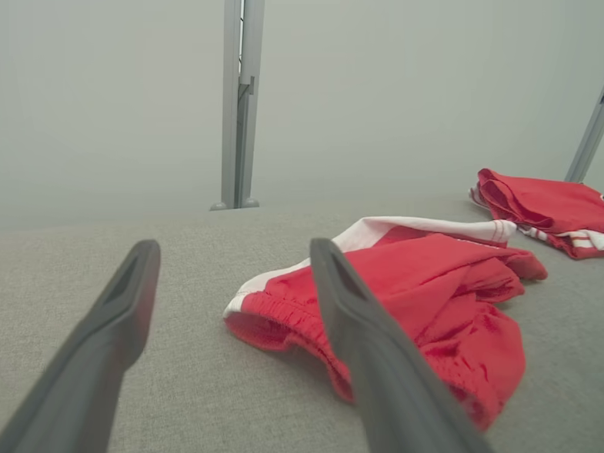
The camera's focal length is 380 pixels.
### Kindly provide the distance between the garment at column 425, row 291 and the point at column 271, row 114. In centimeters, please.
60.0 centimeters

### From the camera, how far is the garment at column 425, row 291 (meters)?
0.255 meters

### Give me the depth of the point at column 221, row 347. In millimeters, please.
255 millimeters

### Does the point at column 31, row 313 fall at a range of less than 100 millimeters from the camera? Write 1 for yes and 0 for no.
0

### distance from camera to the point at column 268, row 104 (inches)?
29.9 inches

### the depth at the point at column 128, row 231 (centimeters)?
39.7 centimeters

